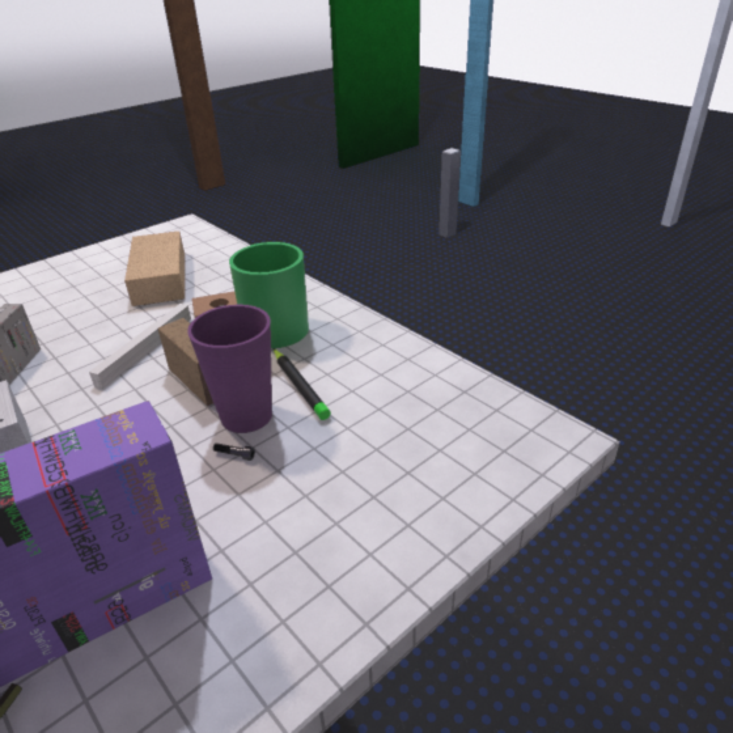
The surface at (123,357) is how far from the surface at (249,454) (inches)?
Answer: 9
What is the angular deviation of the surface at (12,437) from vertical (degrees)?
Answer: 0
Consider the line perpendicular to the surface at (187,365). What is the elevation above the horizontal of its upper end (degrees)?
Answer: 1
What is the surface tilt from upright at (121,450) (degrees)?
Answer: 90
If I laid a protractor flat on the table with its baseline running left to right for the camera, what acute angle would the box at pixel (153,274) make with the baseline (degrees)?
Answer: 76
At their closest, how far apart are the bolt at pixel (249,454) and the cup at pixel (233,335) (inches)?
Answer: 1
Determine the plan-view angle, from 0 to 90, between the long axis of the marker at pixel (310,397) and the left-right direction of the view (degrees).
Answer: 61
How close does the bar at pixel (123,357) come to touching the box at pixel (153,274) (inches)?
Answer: 2
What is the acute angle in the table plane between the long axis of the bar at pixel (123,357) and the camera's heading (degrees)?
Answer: 25
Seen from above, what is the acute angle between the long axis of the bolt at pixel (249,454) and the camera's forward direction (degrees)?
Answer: 72
